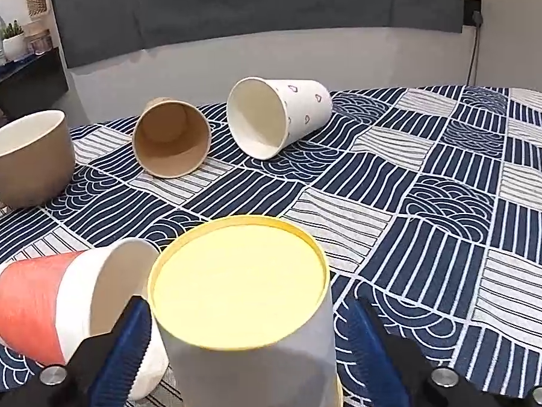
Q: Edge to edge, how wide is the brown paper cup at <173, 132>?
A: 6.9 centimetres
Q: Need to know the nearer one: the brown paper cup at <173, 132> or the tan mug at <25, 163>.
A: The tan mug
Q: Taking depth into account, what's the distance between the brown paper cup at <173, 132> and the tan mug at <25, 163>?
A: 14.2 centimetres
